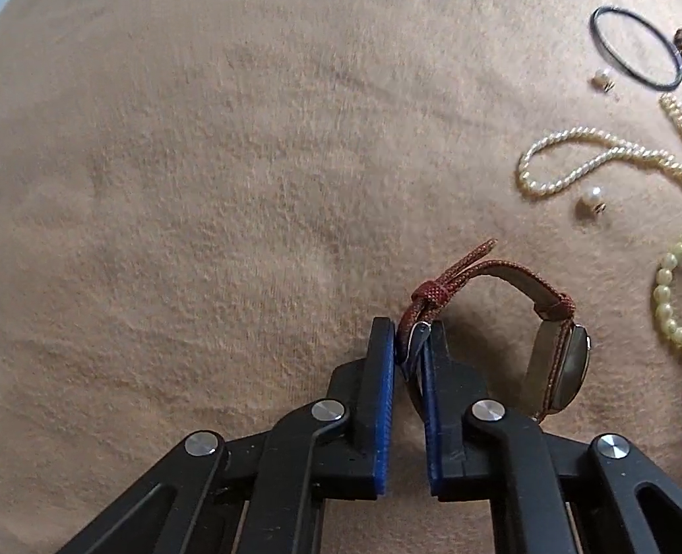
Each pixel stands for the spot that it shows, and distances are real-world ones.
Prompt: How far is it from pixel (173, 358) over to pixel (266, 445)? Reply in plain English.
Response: roughly 75 mm

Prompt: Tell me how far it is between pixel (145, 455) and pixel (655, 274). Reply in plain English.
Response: Around 214 mm, point to point.

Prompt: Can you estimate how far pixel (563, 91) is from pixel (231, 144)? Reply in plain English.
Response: Straight line: 152 mm.

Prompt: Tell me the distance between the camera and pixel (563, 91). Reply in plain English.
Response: I'd estimate 156 mm.

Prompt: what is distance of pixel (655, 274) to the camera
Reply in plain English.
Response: Roughly 136 mm from the viewpoint.

